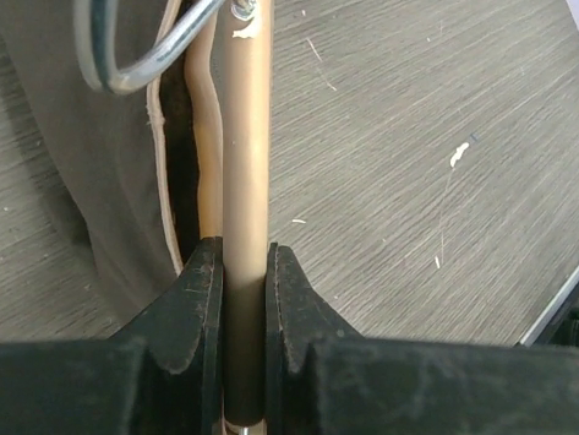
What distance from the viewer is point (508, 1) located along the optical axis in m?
0.500

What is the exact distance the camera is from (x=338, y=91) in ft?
1.147

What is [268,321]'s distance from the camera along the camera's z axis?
94mm

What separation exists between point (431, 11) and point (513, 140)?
0.134m

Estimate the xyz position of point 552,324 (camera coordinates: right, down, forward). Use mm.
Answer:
(217, 88, 457)

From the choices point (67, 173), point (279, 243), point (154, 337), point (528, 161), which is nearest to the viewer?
point (154, 337)

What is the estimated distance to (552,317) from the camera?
1.520ft

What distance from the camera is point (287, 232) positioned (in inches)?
12.17

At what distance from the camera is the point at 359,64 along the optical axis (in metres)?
0.365

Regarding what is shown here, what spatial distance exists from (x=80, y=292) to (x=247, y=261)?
0.479 ft

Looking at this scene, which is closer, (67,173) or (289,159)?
(67,173)

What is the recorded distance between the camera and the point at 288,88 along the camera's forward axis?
32.3 cm

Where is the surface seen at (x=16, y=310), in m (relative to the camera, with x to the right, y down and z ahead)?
(-0.116, 0.040, 0.217)

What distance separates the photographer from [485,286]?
41.5cm

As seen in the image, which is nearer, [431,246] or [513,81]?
[431,246]

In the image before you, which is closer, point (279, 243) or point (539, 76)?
point (279, 243)

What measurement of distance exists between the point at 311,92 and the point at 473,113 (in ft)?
0.557

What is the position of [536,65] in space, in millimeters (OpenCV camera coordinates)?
(234, -145, 514)

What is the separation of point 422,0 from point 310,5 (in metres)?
0.123

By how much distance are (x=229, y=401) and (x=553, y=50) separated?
54.3 cm

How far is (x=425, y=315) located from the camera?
1.217ft

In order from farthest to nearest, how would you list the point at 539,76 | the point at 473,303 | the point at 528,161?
the point at 539,76 > the point at 528,161 > the point at 473,303

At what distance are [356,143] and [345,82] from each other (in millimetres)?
42
